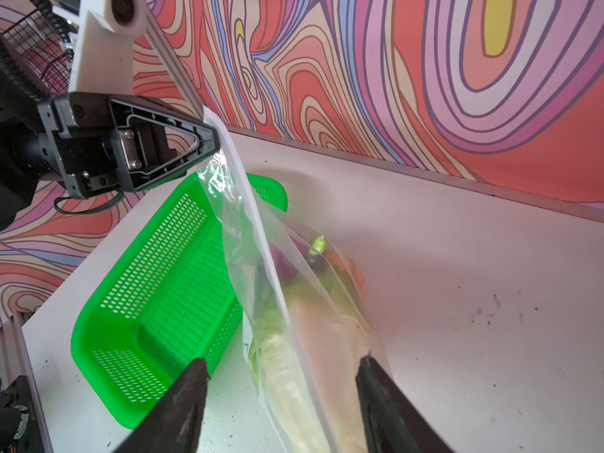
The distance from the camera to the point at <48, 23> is 47.7cm.
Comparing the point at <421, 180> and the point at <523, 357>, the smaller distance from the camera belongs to the point at <523, 357>.
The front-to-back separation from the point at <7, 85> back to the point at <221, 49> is 42.0cm.
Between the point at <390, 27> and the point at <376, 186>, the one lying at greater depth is the point at <376, 186>.
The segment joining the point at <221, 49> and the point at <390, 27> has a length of 40.9cm.
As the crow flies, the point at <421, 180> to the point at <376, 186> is 7.5cm.
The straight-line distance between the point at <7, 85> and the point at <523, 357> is 54.3cm.
